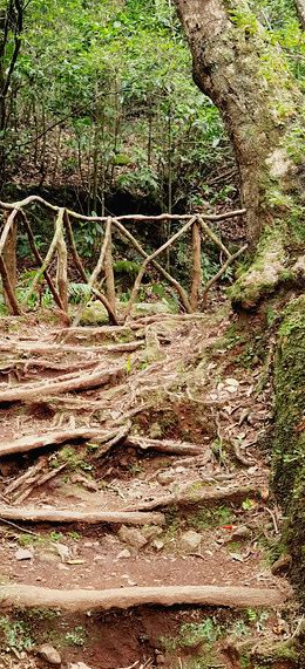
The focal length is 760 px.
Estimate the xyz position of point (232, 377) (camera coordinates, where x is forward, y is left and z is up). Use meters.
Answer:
(5.05, -0.52, -0.29)

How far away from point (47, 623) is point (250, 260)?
2910mm

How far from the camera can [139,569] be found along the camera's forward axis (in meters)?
3.87

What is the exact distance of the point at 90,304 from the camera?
27.5ft

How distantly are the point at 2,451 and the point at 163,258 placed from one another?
749cm

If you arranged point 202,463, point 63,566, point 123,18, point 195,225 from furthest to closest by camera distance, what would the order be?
1. point 123,18
2. point 195,225
3. point 202,463
4. point 63,566

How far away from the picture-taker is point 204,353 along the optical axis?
5.27m

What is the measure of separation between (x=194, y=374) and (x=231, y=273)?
6.26 m

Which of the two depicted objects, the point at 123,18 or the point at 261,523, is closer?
the point at 261,523

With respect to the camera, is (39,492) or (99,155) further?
(99,155)

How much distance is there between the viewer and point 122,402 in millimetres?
4996

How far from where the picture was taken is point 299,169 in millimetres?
5222

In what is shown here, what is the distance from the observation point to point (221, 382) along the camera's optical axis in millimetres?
5008

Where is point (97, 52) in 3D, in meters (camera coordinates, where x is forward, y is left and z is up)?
(9.92, 0.71, 3.68)

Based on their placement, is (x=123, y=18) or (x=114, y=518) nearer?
(x=114, y=518)

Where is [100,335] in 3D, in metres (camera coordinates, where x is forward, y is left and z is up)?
(6.32, 0.43, -0.01)

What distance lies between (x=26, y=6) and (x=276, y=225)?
642 centimetres

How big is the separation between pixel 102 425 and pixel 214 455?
0.74 metres

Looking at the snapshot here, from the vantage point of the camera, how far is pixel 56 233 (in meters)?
6.87

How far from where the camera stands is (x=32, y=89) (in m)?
10.6

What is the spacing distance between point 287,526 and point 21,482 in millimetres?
1537

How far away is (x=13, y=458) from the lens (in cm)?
446

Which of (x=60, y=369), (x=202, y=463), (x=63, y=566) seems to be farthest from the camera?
(x=60, y=369)
